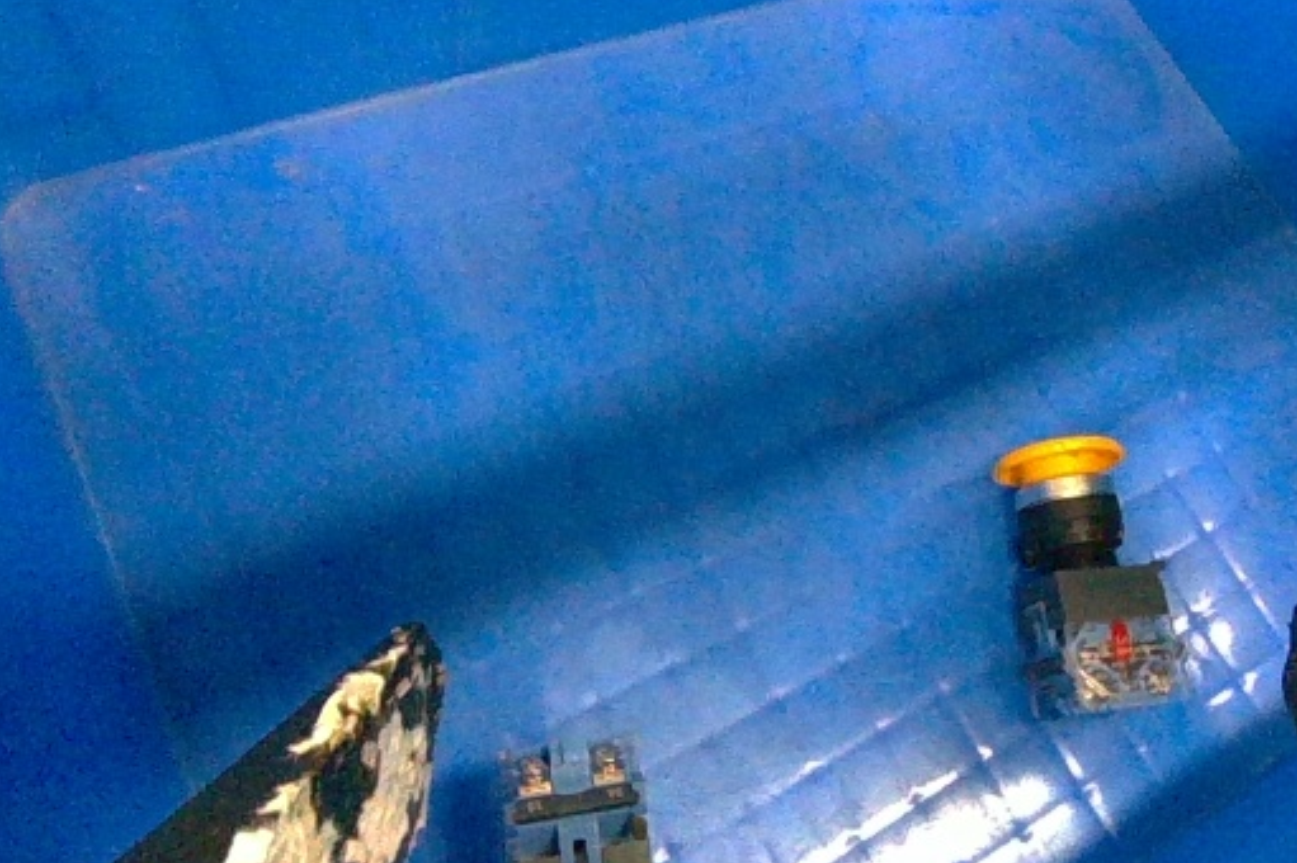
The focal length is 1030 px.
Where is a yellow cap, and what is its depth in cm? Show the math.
Location: (1064, 455)
Opposite edges: (995, 470), (1123, 448)
Span in pixels = √((1123 - 995)² + (470 - 448)²) = 130 px
Actual span ≈ 3.6 cm
Distance from the camera = focal length · actual span / span in pixels = 1030 · 3.6 / 130 = 28.5 cm
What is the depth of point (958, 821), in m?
0.28
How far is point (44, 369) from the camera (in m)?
0.25
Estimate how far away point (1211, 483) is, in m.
0.34
